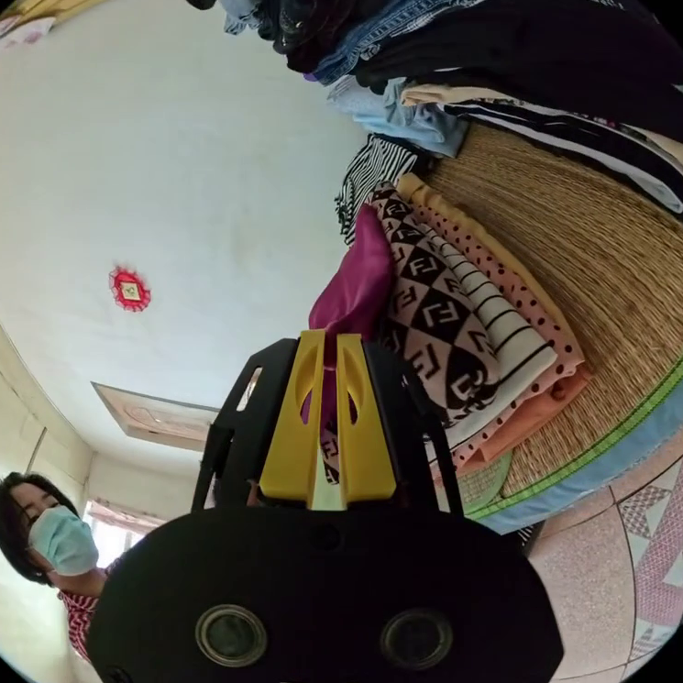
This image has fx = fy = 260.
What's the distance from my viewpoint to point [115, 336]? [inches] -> 50.3in.
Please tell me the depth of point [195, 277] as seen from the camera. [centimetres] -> 109.9cm.
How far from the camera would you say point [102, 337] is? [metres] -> 1.266m.
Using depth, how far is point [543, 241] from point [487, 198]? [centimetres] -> 17.3cm.
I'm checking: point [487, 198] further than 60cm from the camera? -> No.
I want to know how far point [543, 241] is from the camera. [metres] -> 0.301m.
